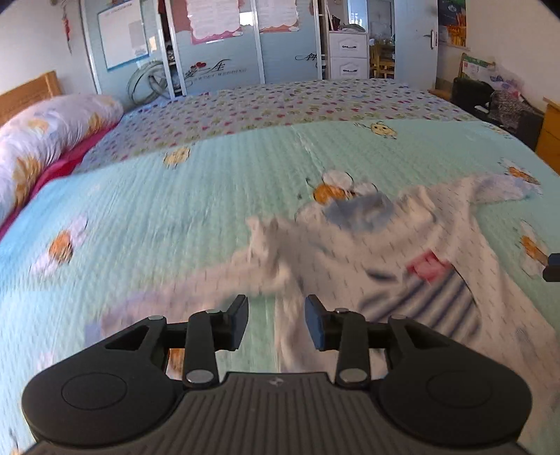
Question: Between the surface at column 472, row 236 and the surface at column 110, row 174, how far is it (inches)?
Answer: 34.0 in

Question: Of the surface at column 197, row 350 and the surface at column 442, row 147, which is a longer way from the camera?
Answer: the surface at column 442, row 147

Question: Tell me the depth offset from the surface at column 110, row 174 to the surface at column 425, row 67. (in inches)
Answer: 51.0 in

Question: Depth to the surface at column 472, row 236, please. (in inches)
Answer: 12.7 in

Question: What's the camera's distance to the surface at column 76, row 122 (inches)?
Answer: 30.2 in

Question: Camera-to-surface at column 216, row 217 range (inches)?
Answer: 16.9 in

